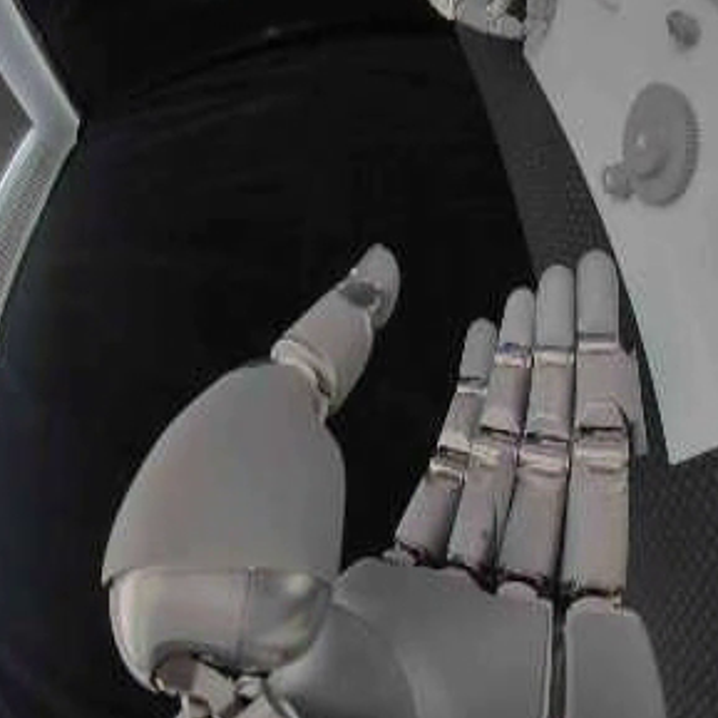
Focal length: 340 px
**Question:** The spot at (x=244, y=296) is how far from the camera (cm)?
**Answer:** about 84.3 cm

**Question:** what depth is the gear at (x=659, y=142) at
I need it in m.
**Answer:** about 0.131 m

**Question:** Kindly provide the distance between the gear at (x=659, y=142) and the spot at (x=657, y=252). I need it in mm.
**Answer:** about 60 mm

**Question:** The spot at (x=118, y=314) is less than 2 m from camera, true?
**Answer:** yep

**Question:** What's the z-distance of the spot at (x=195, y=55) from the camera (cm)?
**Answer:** about 146.7 cm

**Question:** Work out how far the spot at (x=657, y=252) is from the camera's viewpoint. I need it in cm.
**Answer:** about 16.6 cm

